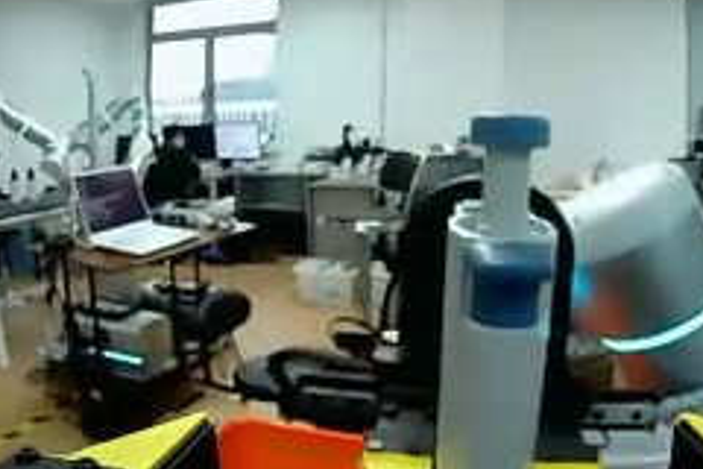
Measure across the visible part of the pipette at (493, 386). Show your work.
True size ~ 2.4 cm
Endpoints: (440, 383), (542, 390)
Size in the image = sqrt((542 - 440)**2 + (390 - 383)**2) = 102 px
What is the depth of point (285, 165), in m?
5.523
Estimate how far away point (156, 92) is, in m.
5.921
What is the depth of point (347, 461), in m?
0.553
